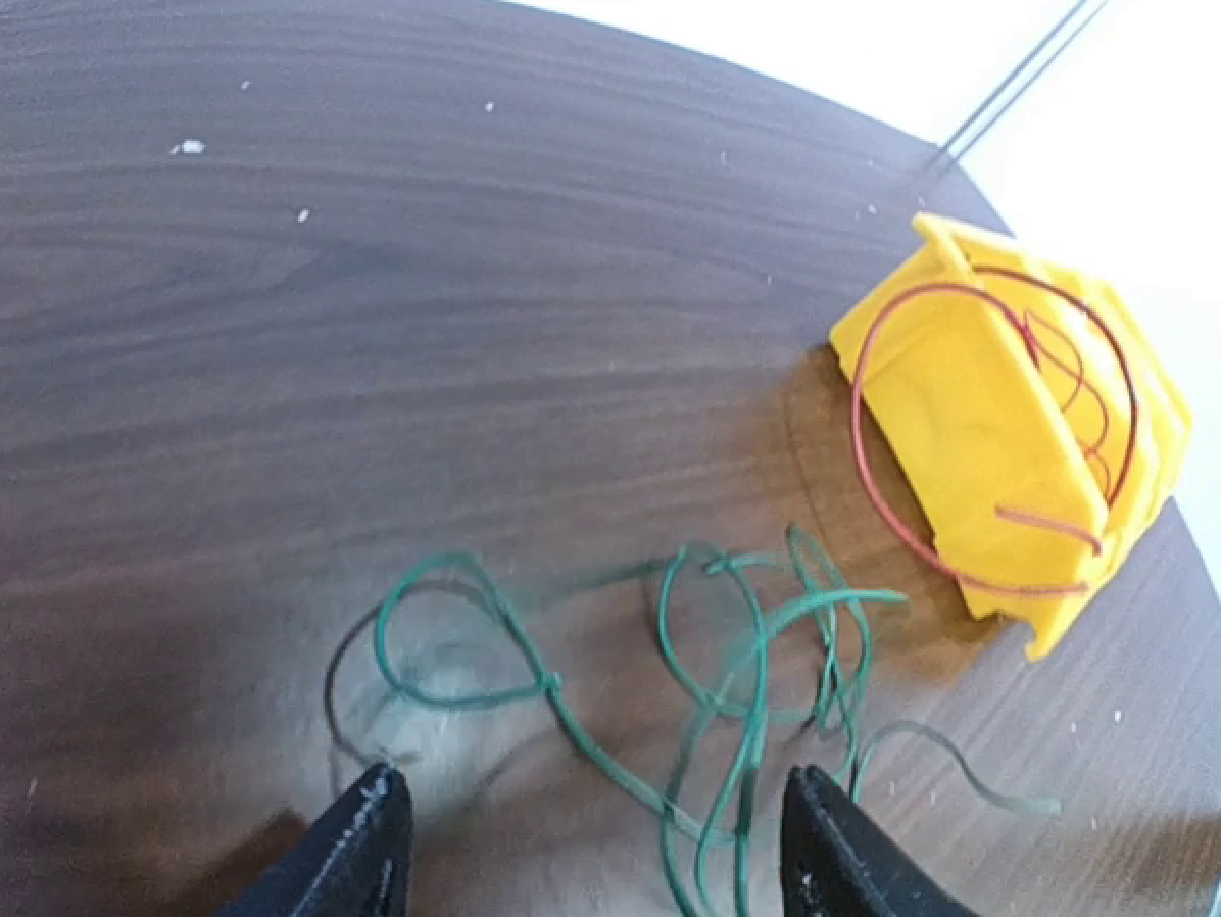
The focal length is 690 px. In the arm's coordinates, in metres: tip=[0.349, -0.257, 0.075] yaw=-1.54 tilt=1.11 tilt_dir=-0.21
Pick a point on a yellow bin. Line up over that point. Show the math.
Yellow bin: pixel (1005, 425)
Going straight down, the gripper lands at: (476, 826)
Offset right in the picture: about 0.175 m
Offset up in the picture: about 0.132 m
Picture right, in the arm's axes = (cos(yaw), sin(yaw)) = (cos(-1.54), sin(-1.54)) = (0.031, -1.000)
Picture up, in the arm's axes = (-sin(yaw), cos(yaw)) = (1.000, 0.031)
Move = offset right * picture right + offset up * picture up = 0.175 * (0.031, -1.000) + 0.132 * (1.000, 0.031) = (0.137, -0.171) m
New position = tip + move = (0.349, -0.257) + (0.137, -0.171) = (0.486, -0.428) m
Length of the move = sqrt(0.137^2 + (-0.171)^2) = 0.219 m
Lined up to begin with (within 0.02 m)? 0.219 >= 0.02, so no
